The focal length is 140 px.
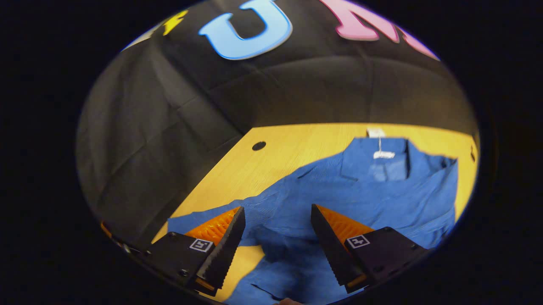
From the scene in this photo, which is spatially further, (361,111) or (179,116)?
(179,116)

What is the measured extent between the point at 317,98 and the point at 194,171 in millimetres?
832

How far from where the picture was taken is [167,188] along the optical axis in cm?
78.4

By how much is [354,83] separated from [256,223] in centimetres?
44.1

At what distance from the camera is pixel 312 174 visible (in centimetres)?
28.0

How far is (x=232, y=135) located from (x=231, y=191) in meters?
0.364

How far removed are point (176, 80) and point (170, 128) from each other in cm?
29.4

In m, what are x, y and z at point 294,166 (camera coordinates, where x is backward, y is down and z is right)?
(-0.327, 0.029, 0.054)

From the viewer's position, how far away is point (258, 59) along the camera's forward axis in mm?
300

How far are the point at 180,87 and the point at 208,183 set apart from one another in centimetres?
47.8

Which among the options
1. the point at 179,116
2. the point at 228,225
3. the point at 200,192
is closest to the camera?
the point at 228,225

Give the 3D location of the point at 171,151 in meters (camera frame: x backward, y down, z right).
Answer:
(-0.663, -0.029, -0.617)

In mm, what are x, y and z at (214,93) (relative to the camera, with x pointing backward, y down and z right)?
(-461, -290, -238)

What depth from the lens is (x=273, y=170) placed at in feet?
1.126

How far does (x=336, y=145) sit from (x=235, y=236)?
0.327 meters

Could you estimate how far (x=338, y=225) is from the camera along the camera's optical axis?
0.092m

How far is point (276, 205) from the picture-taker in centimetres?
25.1

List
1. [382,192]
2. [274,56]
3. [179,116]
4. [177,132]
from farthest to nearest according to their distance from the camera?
[177,132] > [179,116] > [274,56] > [382,192]

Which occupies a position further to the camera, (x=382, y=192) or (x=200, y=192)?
(x=200, y=192)

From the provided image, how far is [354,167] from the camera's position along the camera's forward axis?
24.6cm

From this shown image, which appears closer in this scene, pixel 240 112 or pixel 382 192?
pixel 382 192

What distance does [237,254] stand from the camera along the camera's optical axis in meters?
0.182

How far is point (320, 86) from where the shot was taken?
1.049 feet
